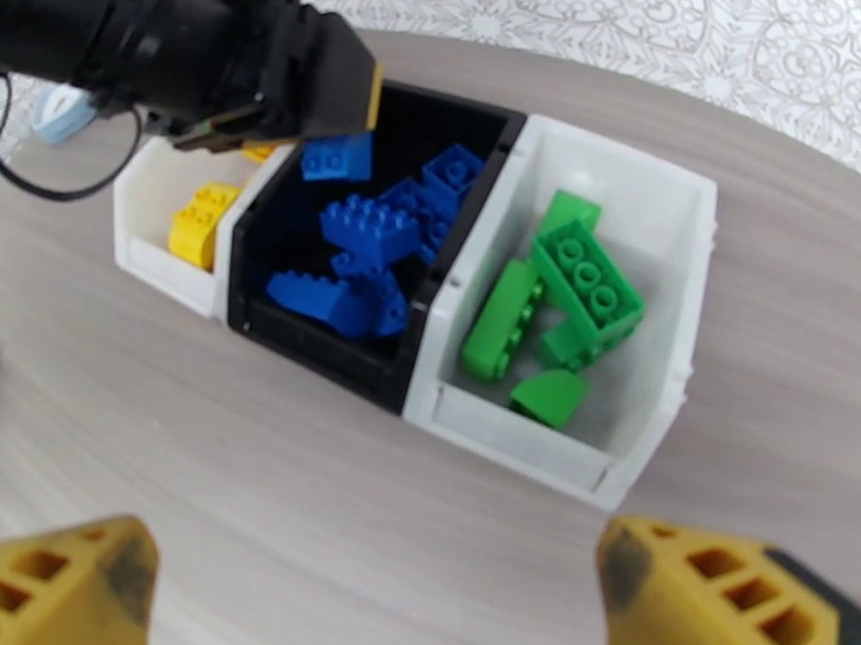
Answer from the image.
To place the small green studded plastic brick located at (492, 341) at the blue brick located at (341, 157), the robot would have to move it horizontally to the left in the image.
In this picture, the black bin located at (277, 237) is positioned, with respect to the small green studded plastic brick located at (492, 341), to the left.
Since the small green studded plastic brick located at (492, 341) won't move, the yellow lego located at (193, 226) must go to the right in the image to meet it.
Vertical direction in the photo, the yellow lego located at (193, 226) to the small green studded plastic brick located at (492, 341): down.
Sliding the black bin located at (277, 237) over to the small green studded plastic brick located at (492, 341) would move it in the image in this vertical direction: down.
